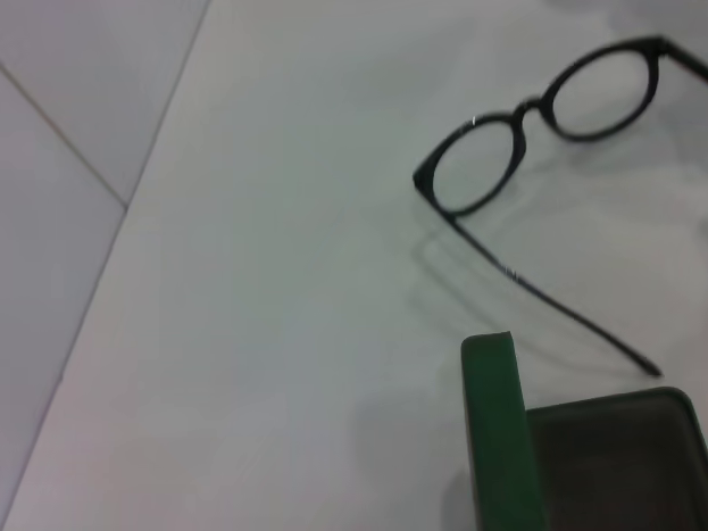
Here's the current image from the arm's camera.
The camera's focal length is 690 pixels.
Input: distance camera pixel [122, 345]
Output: About 41.8 centimeters.
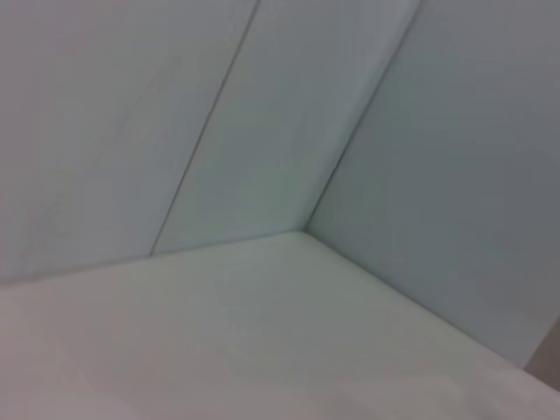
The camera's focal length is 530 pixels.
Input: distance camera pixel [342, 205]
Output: About 87.1 centimeters.
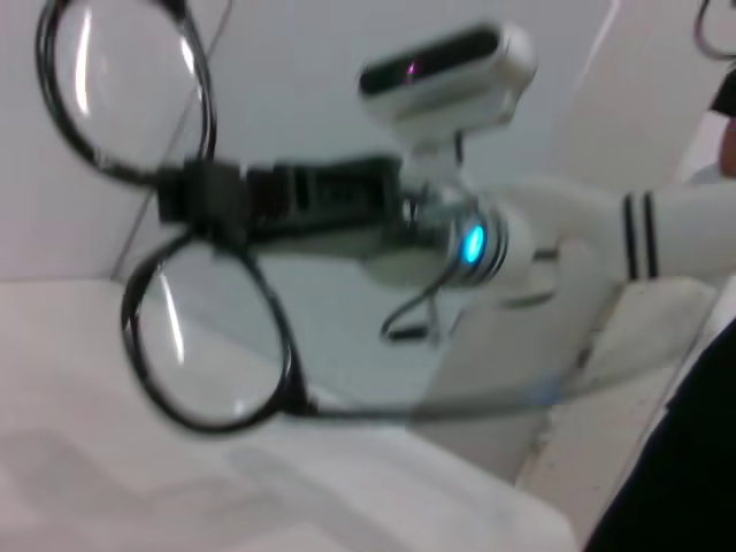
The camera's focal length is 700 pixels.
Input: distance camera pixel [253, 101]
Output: About 79.7 centimeters.
